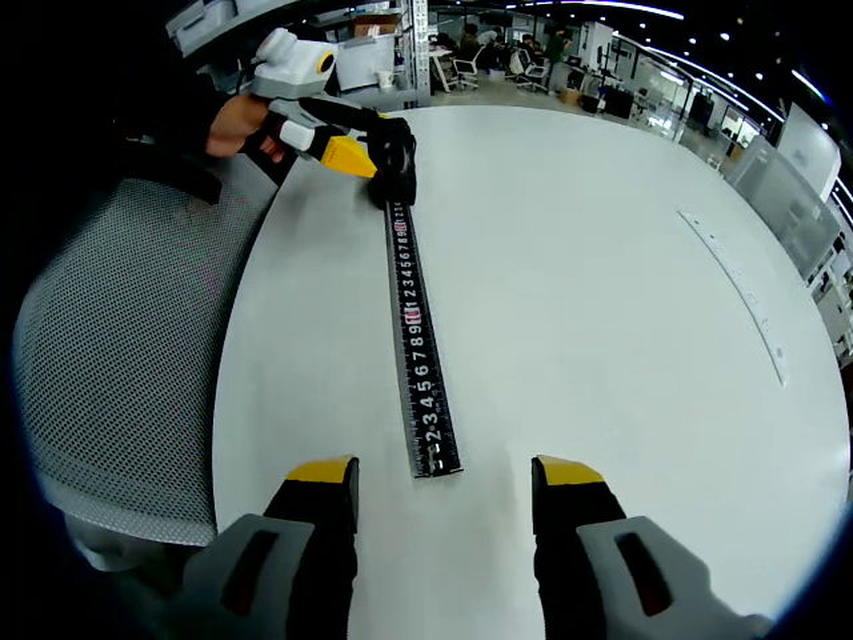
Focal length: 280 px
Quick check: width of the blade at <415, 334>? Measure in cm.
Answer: 2.6 cm.
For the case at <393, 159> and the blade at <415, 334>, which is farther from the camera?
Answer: The case.
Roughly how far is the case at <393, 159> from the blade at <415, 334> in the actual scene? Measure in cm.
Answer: 17.2 cm.
